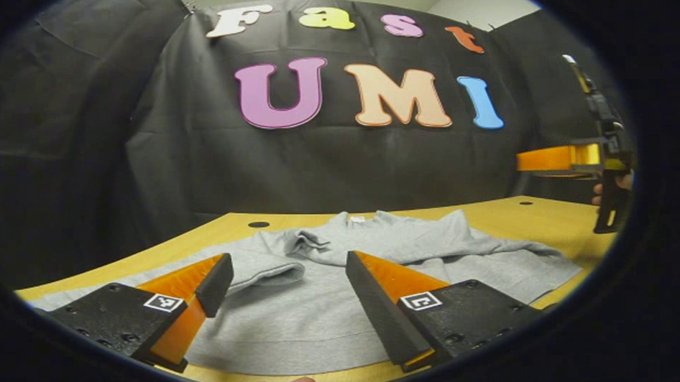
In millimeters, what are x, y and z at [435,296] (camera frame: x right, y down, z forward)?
(43, 51, 83)

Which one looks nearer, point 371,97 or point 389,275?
point 389,275

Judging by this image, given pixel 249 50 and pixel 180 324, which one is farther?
pixel 249 50

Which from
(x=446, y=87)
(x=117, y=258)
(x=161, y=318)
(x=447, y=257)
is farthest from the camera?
(x=446, y=87)

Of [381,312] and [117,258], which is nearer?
[381,312]

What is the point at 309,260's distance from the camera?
0.301 meters

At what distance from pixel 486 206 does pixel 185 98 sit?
112.8 cm

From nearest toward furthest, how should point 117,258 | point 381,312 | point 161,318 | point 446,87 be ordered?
1. point 161,318
2. point 381,312
3. point 117,258
4. point 446,87

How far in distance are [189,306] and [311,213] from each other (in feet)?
2.095

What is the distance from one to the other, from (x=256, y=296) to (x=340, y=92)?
2.224 ft

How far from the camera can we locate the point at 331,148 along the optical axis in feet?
2.238

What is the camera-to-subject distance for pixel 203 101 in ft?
1.986

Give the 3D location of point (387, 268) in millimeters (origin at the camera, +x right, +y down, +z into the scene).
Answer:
(29, 51, 126)

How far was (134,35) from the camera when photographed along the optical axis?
13.38 inches

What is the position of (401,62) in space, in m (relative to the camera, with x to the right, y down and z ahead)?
(0.257, -0.525, 0.710)

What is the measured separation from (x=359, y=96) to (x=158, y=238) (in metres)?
0.889

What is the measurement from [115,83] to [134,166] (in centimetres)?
33.0

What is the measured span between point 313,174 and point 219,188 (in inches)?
11.92

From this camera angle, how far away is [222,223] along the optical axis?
0.539 meters

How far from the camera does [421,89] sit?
715 millimetres

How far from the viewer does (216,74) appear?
23.76 inches

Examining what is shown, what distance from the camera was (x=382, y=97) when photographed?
693 millimetres

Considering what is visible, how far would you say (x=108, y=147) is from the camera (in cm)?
39.4
